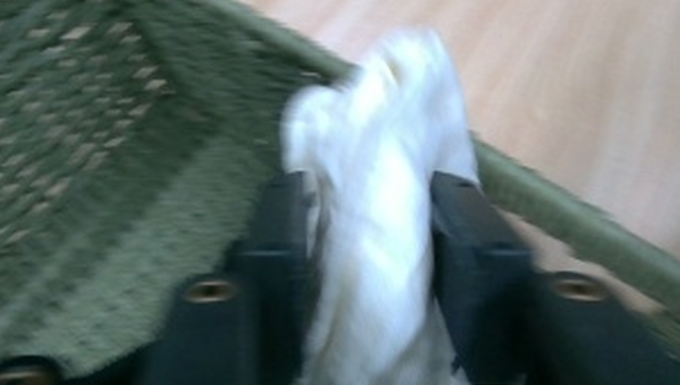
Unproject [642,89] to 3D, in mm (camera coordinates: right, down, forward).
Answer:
(163, -55, 271)

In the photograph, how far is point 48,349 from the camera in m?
0.220

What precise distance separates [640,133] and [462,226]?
22.5 centimetres

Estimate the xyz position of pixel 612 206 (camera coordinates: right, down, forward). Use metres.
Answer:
(0.135, 0.007, 0.245)

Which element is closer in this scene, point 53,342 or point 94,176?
point 53,342

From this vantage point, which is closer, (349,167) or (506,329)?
(506,329)

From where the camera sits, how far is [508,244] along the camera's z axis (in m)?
0.079

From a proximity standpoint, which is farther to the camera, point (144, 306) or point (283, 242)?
point (144, 306)

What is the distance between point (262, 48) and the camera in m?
0.149

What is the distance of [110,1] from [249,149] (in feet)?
0.297

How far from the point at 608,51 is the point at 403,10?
4.61 inches

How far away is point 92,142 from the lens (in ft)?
0.805

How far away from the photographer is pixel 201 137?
0.861 feet

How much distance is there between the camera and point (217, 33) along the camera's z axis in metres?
0.161

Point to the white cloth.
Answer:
[385, 254]

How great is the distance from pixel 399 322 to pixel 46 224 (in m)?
0.224

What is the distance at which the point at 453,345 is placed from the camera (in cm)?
8.5

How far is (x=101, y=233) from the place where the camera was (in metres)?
0.243
